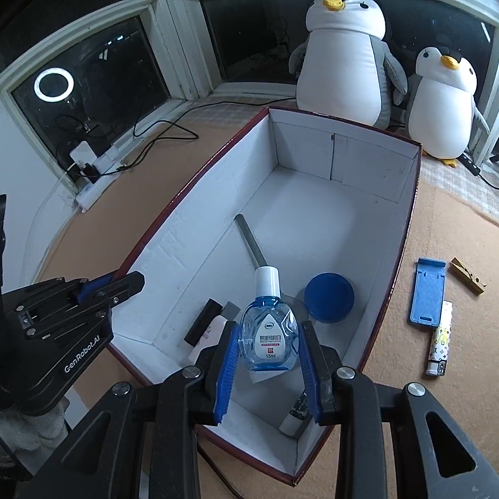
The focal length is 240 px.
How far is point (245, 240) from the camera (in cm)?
27.9
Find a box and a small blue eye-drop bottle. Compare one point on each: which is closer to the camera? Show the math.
Box: at (323, 191), depth ≈ 29.9 cm
Small blue eye-drop bottle: at (270, 329), depth ≈ 11.2 cm
Comparison: 11.2 < 29.9
Closer to the camera: small blue eye-drop bottle
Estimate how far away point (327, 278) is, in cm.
22.8
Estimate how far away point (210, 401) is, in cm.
6.8
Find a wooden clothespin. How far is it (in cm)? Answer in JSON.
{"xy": [470, 279], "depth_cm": 20.6}
